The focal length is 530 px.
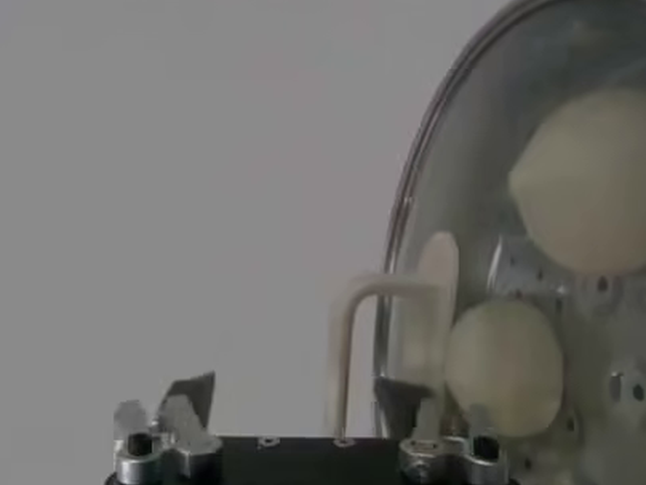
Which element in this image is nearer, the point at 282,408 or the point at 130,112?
the point at 130,112

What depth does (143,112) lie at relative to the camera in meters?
0.435

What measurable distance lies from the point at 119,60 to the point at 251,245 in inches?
7.63

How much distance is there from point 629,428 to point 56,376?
0.464 meters

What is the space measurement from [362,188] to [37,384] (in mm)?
366

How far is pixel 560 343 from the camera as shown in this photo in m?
0.273

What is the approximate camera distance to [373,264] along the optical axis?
1.682 feet

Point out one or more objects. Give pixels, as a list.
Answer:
- steamer (435, 175)

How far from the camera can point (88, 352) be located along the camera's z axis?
481 mm

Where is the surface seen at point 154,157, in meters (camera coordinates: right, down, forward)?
(-0.146, -0.073, 0.445)

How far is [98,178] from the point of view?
17.30 inches

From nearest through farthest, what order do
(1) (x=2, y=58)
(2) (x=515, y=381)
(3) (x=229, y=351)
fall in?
1. (2) (x=515, y=381)
2. (1) (x=2, y=58)
3. (3) (x=229, y=351)

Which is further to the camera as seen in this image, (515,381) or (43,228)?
(43,228)

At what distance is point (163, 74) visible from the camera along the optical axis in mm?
433

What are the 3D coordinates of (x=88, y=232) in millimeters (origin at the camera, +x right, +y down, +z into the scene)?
(-208, -9, 449)

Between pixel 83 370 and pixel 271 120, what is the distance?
296mm

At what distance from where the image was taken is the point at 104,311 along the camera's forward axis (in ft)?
1.544

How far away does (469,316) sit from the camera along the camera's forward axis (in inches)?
11.61
